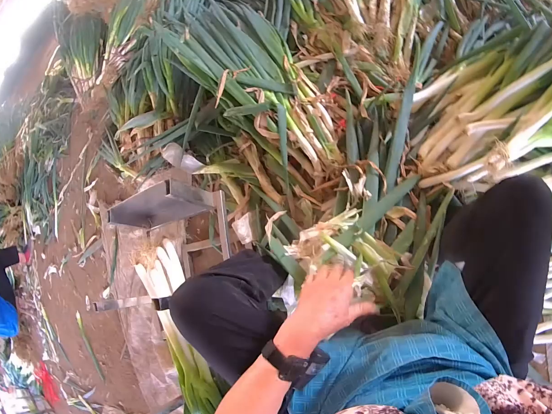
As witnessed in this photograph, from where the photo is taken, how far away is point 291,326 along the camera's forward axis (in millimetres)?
346

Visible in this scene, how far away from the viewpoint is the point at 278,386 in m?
0.307

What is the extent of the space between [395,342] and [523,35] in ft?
2.901

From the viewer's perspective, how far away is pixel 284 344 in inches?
13.02

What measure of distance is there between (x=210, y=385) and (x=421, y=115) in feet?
3.041

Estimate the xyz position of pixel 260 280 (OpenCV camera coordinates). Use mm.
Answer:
(-34, 150, 564)

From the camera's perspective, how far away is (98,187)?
4.236 feet

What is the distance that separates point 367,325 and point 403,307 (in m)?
0.100

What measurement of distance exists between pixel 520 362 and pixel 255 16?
123.1 cm

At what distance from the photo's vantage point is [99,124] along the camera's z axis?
1440mm

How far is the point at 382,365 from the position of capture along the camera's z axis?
298 mm

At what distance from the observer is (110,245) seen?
1182 millimetres

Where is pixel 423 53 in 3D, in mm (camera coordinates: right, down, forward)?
(460, -524, 732)

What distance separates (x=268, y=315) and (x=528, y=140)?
0.685 metres

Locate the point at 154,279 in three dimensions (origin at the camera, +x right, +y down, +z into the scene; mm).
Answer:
(-343, 192, 705)

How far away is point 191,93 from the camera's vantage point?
1.027 metres

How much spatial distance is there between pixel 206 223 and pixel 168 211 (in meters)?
0.202

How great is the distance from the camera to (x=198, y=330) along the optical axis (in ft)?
1.350
